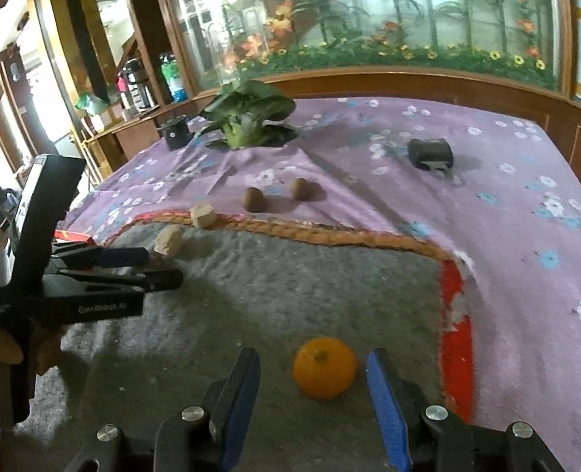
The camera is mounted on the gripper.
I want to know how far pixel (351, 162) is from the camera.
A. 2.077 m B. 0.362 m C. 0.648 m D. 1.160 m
B
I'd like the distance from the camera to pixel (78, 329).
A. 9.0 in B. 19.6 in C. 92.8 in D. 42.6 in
A
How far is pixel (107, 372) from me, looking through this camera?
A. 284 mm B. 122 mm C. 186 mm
C
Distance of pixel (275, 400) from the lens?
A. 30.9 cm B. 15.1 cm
B
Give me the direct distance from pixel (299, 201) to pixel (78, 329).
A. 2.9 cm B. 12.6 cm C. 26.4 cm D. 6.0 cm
C
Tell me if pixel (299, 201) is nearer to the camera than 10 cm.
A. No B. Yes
A
